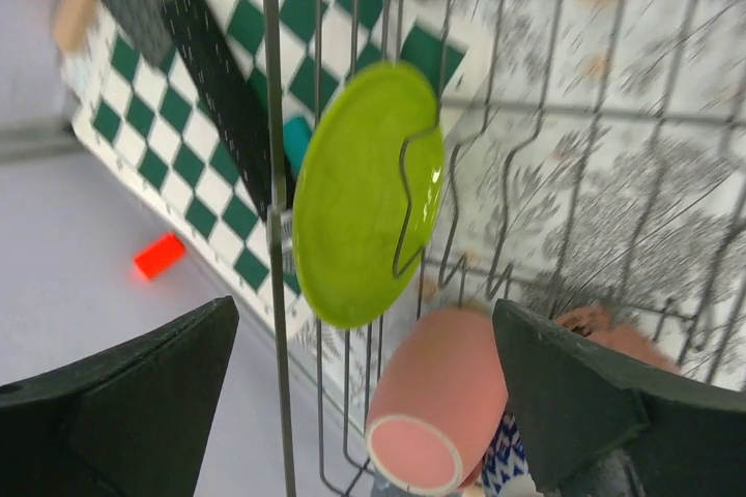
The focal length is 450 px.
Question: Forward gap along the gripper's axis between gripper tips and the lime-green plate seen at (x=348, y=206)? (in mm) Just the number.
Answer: 84

